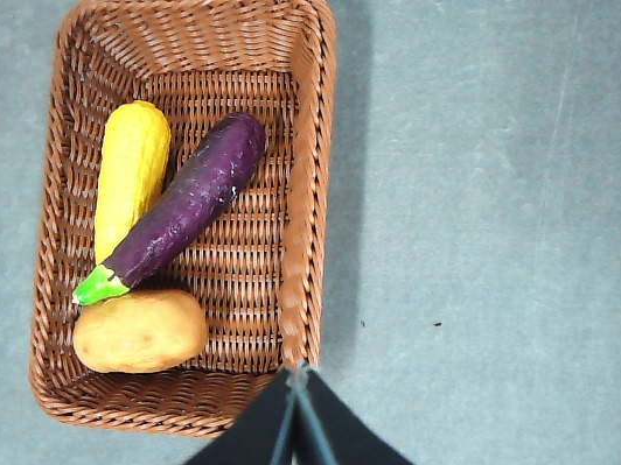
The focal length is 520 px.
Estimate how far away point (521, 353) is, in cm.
36.6
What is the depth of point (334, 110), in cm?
39.3
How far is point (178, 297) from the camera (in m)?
0.346
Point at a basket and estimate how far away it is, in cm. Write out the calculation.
Position in the image: (305, 175)
Edges: (43, 206), (325, 222)
Size in pixels = √((325 - 43)² + (222 - 206)²) = 282 px
Physical size ≈ 18.8 cm
Distance from the camera = focal length · physical size / size in pixels = 520 · 18.8 / 282 = 34.7 cm
